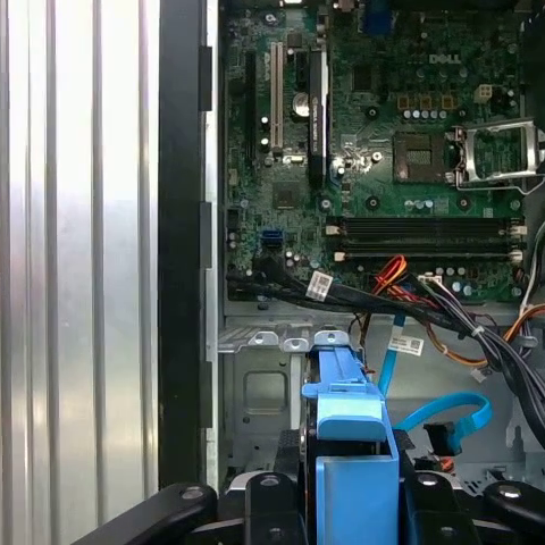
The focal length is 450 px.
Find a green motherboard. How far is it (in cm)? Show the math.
Position in the image: (434, 74)
Opposite edges: (370, 284), (375, 36)
Size in the image = √((375 - 370)² + (284 - 36)²) = 248 px
Physical size ≈ 20.8 cm
Depth = focal length · physical size / size in the image = 450 · 20.8 / 248 = 37.7 cm
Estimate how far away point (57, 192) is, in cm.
38.5
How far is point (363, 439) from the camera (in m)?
0.12
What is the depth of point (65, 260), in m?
0.38
